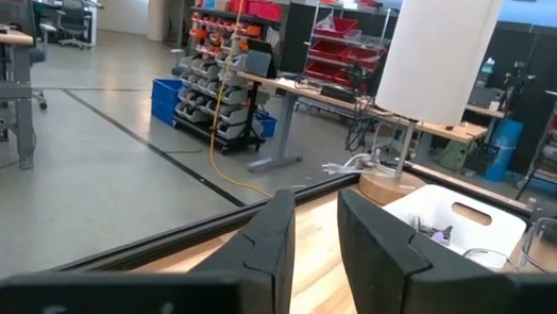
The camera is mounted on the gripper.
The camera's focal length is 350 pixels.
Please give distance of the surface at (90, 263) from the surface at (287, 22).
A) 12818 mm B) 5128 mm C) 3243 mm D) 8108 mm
B) 5128 mm
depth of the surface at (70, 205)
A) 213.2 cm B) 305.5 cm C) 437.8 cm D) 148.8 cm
A) 213.2 cm
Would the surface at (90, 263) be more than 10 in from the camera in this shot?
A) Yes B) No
A) Yes
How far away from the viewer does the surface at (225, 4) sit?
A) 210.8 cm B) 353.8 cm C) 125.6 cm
B) 353.8 cm
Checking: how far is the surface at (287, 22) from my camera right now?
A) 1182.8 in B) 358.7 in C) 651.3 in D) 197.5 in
D) 197.5 in
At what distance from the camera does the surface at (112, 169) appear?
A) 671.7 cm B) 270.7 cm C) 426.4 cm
B) 270.7 cm
